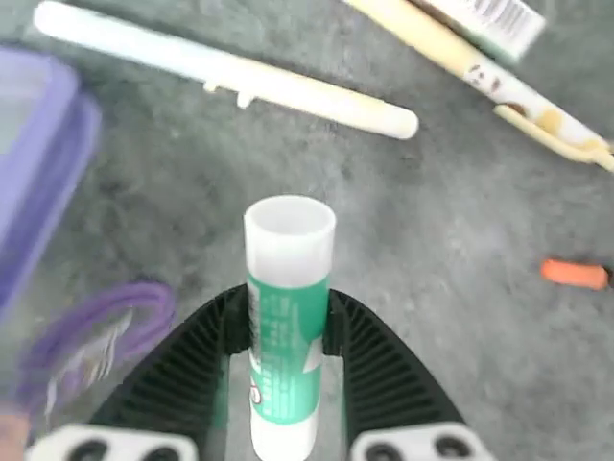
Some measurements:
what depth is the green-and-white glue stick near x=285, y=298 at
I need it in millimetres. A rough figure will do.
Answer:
112
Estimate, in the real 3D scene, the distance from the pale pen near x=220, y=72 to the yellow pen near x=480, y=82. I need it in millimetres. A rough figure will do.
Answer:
97
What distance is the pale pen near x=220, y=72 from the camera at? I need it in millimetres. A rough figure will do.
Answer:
159
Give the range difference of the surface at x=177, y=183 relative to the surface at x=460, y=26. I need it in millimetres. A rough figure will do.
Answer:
38
